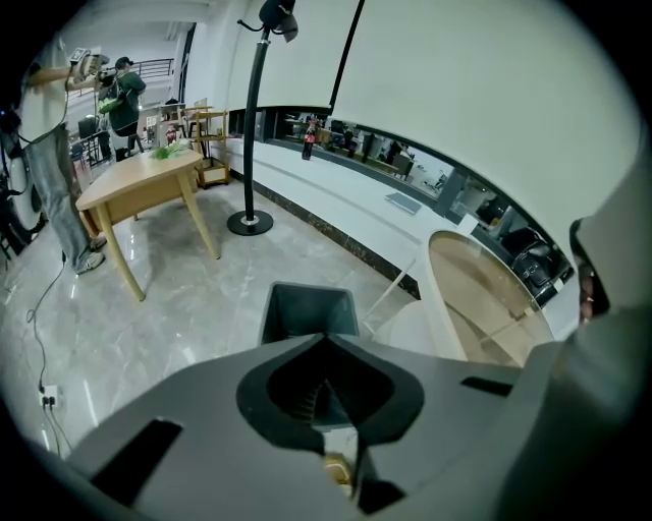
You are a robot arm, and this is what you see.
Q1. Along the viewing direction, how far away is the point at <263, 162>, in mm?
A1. 1063

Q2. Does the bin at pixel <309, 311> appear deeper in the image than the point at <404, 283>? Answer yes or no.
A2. No.

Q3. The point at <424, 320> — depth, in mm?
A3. 441

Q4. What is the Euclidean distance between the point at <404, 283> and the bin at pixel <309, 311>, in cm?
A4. 63.9

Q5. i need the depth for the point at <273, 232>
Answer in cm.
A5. 91.9

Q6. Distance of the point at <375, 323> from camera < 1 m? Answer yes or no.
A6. Yes.

